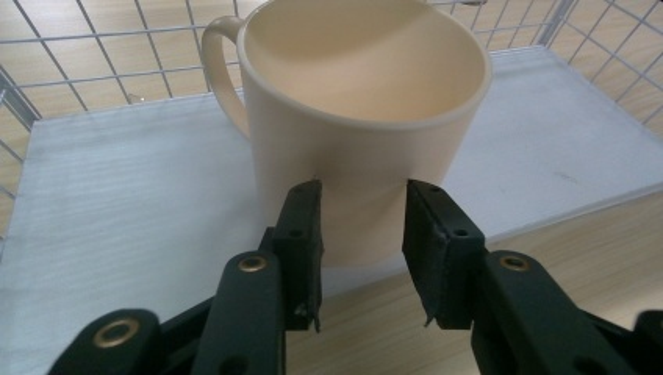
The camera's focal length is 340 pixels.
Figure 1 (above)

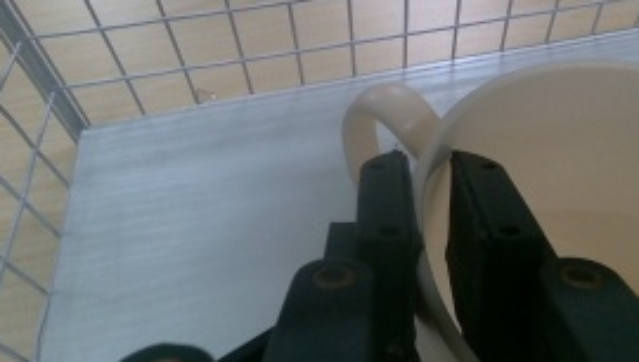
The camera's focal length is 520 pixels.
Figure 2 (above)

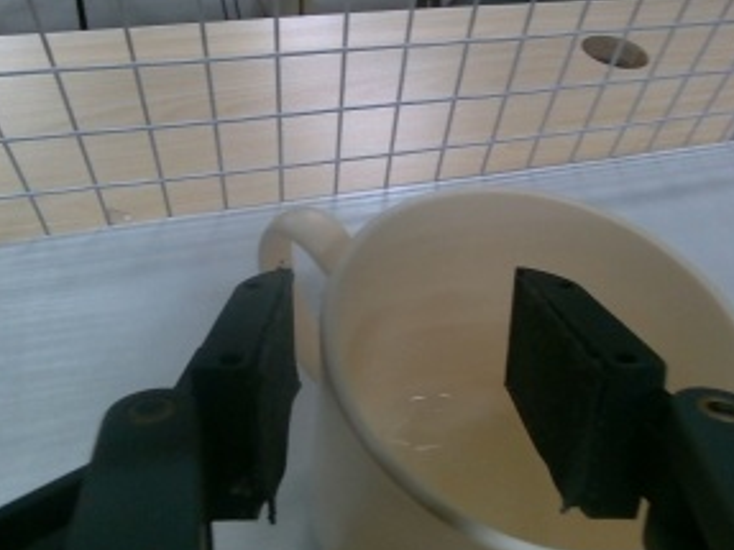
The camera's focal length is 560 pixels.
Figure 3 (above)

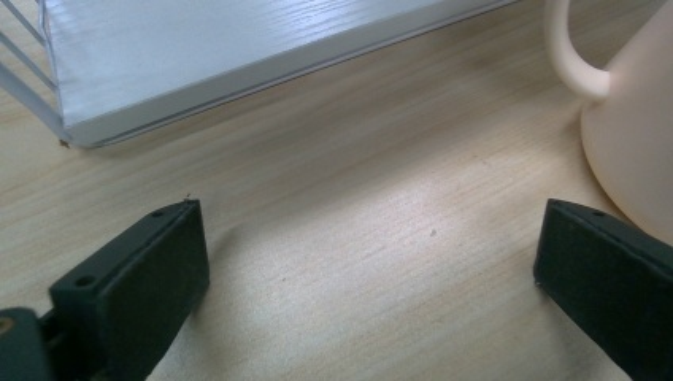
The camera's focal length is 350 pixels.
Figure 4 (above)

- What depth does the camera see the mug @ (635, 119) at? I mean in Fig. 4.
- 3.6 inches
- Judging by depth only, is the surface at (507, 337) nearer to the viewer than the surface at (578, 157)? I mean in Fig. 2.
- yep
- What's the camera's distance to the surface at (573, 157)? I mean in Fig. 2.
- 6.4 inches
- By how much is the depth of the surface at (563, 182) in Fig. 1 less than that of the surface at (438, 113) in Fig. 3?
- 5.0 inches
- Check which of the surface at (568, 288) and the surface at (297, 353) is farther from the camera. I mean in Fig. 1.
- the surface at (568, 288)
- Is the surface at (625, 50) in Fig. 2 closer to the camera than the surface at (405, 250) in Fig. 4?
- nope
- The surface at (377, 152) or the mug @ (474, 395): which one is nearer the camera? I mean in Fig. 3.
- the mug @ (474, 395)
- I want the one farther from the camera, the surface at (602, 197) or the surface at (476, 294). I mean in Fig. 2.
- the surface at (602, 197)
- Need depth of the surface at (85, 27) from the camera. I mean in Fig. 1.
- 11.4 inches
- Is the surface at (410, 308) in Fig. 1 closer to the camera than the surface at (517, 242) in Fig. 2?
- nope
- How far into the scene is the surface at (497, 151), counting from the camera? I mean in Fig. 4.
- 4.6 inches
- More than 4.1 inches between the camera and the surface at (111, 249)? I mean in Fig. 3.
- yep
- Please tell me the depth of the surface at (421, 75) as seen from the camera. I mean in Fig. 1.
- 6.4 inches
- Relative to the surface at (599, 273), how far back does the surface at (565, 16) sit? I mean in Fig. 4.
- 0.9 inches
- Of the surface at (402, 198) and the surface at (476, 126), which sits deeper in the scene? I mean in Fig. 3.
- the surface at (476, 126)
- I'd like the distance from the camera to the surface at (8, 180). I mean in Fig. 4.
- 4.3 inches
